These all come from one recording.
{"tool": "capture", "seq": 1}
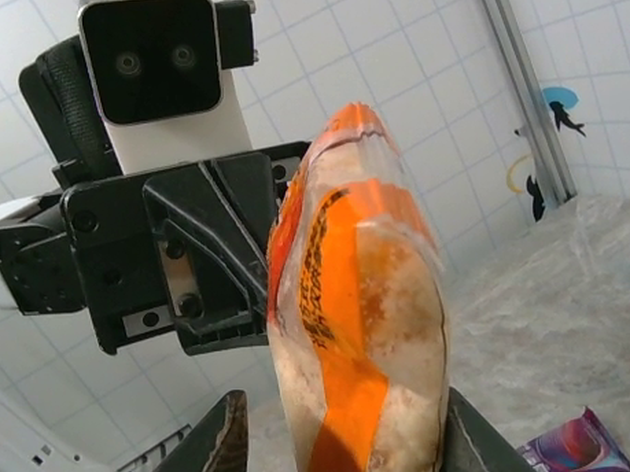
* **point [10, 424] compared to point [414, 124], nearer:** point [10, 424]
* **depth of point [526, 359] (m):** 0.599
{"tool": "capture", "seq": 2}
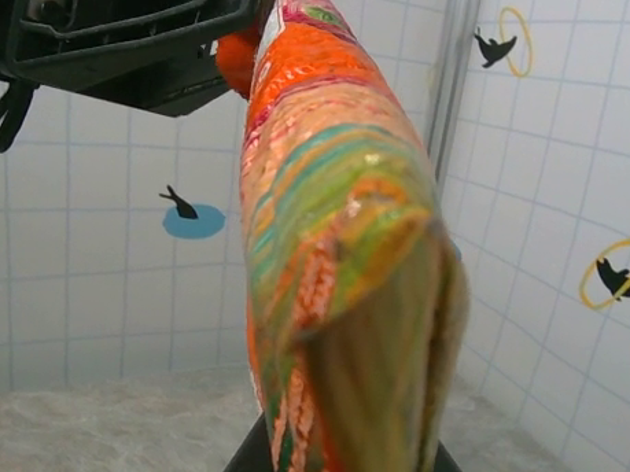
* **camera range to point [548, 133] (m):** 0.680
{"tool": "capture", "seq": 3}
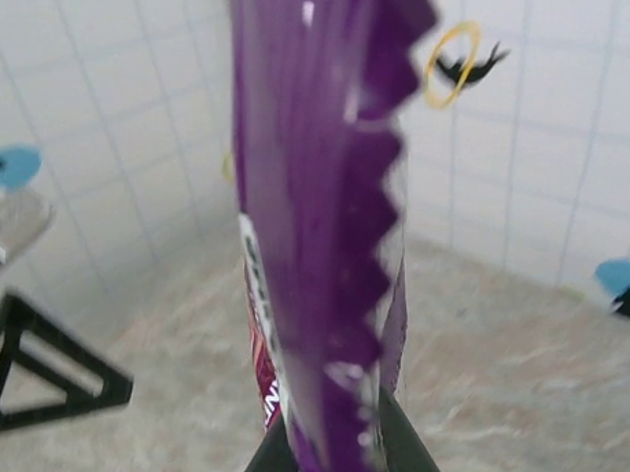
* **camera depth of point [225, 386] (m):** 0.567
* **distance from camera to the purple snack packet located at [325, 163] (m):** 0.081
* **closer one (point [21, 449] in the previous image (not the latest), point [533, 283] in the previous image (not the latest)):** point [21, 449] in the previous image (not the latest)
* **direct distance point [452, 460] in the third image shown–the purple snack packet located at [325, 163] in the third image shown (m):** 0.451
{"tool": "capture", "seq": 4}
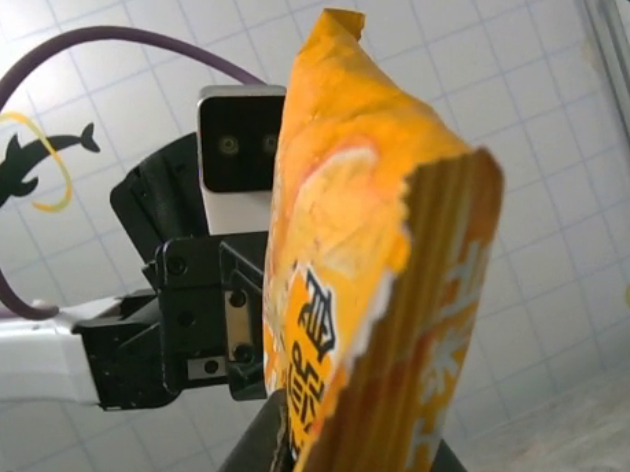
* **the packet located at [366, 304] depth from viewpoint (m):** 0.053
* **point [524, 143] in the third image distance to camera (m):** 0.584
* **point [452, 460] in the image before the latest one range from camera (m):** 0.465
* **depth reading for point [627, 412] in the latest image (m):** 0.658
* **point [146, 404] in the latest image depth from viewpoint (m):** 0.323
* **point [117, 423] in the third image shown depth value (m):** 0.544
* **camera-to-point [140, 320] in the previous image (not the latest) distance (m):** 0.670
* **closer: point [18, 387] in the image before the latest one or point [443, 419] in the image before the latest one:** point [443, 419] in the image before the latest one
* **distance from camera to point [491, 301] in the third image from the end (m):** 0.776
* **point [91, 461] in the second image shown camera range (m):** 0.555
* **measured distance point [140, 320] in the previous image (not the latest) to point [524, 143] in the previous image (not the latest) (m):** 0.500
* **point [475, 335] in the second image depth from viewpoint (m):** 0.807
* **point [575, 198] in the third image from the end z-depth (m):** 0.648
